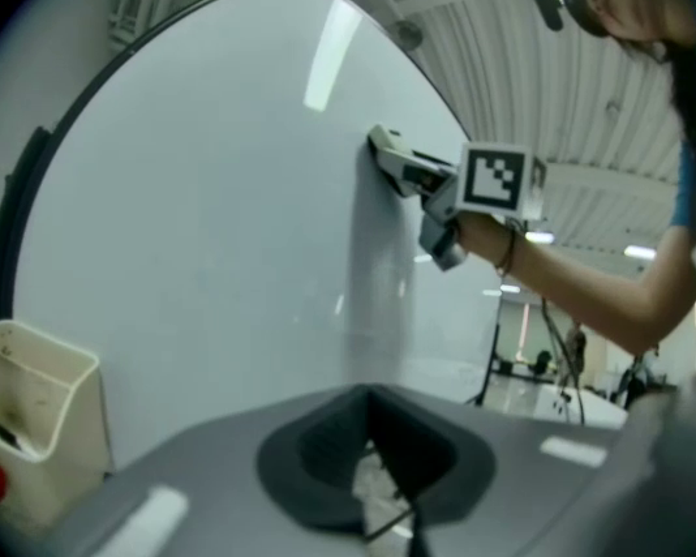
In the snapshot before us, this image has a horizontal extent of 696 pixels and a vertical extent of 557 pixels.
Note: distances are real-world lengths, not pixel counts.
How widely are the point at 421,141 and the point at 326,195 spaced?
28.5 centimetres

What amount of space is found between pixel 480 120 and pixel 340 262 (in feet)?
6.973

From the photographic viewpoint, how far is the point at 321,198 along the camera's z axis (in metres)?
0.227

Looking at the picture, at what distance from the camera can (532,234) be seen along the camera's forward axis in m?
1.970

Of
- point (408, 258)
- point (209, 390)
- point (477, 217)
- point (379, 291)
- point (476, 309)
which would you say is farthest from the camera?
point (476, 309)

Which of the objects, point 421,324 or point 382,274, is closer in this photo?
point 382,274

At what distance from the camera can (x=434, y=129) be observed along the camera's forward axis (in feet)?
1.271

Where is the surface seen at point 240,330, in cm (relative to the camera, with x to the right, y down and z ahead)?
(-10.6, 5.0, 17.9)

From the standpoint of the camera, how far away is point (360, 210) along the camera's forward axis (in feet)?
0.853

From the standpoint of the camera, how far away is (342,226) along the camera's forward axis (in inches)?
9.62

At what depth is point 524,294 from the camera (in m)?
3.868

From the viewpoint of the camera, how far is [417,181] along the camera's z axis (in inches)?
8.25

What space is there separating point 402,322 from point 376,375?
95 mm

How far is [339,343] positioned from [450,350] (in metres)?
0.336

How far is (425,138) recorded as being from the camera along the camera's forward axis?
361 mm

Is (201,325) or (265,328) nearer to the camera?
(201,325)

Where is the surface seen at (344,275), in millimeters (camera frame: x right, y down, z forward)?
(-4, -3, 248)

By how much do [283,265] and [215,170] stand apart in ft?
0.385

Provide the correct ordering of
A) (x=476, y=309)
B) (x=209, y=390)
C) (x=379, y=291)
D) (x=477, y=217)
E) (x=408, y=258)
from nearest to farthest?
(x=209, y=390), (x=477, y=217), (x=379, y=291), (x=408, y=258), (x=476, y=309)

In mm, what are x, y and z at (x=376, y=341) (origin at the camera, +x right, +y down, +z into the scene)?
(41, 93, 280)

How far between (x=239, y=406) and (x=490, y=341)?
2.904 feet

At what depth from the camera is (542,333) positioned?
11.594 ft

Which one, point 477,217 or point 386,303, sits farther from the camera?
point 386,303
